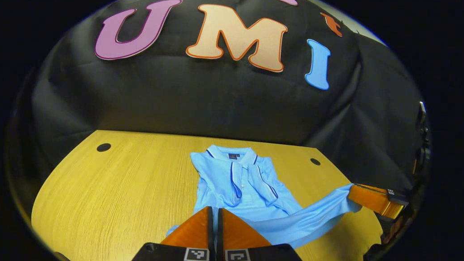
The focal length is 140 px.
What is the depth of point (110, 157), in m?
0.349
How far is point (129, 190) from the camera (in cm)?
27.0
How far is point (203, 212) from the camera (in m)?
0.129
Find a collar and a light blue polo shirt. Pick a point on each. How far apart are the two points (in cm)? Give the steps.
Collar: pixel (219, 152), depth ≈ 43.8 cm
Light blue polo shirt: pixel (241, 187), depth ≈ 32.5 cm
Offset across the image ≈ 10.5 cm
Depth offset = 43.8 - 32.5 = 11.3 cm
Distance = √(offset across the image² + depth offset²) = √(10.5² + 11.3²) = 15.4 cm
